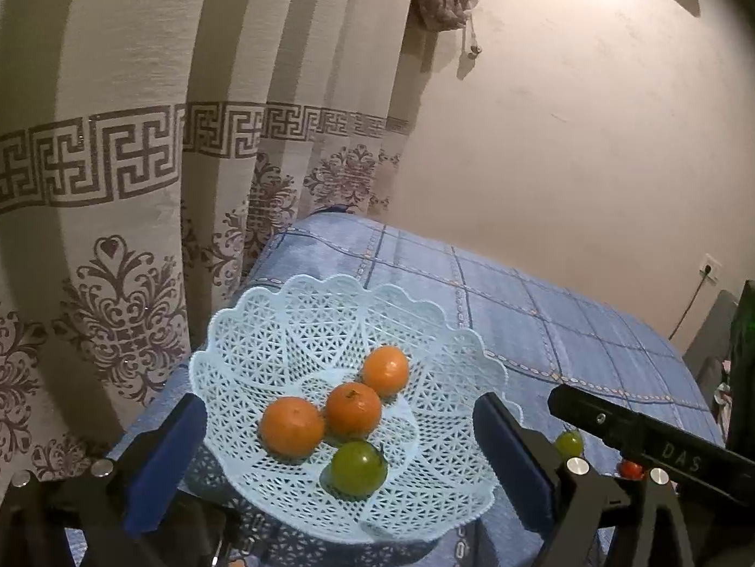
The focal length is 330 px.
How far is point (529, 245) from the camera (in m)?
1.068
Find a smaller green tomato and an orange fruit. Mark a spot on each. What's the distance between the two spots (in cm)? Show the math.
Smaller green tomato: pixel (360, 468), depth ≈ 17.5 cm
Orange fruit: pixel (293, 424), depth ≈ 18.7 cm
Offset across the image ≈ 4.5 cm
Depth offset = 18.7 − 17.5 = 1.2 cm
Straight-line distance = √(offset across the image² + depth offset²) = √(4.5² + 1.2²) = 4.7 cm
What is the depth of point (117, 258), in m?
0.165
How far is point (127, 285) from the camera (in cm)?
17.7
